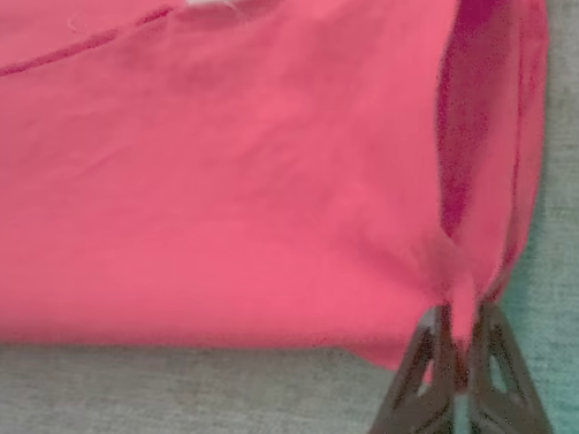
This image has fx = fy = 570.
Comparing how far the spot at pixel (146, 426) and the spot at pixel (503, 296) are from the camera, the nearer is the spot at pixel (503, 296).
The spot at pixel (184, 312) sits 0.13 meters from the camera.
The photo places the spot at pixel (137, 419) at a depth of 0.13 meters.
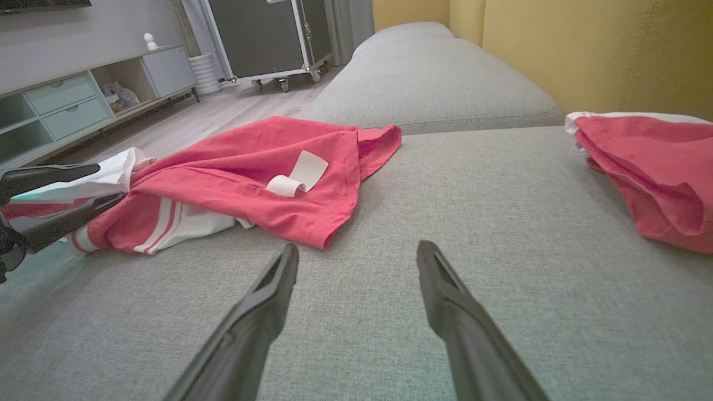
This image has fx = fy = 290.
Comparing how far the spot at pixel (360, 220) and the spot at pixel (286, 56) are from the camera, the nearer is the spot at pixel (360, 220).
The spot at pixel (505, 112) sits 0.54 meters from the camera.
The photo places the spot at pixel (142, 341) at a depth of 0.17 meters.
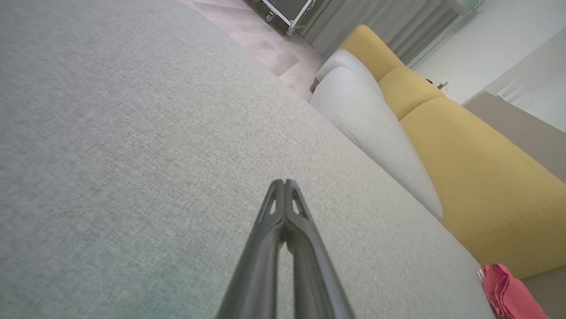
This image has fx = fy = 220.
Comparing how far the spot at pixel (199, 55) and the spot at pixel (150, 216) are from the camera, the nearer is the spot at pixel (150, 216).
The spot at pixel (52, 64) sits 0.14 meters from the camera.
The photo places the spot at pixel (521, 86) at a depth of 1.41 meters.
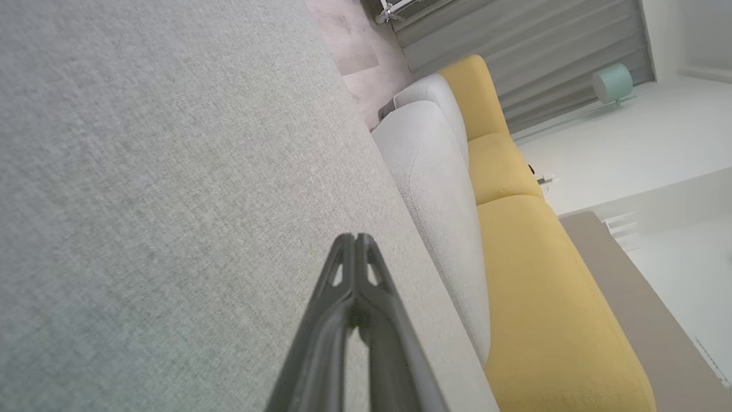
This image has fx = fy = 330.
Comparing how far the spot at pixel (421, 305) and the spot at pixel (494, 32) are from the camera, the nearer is the spot at pixel (421, 305).
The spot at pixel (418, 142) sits 0.90 meters from the camera.
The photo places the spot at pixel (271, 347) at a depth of 0.16 meters.
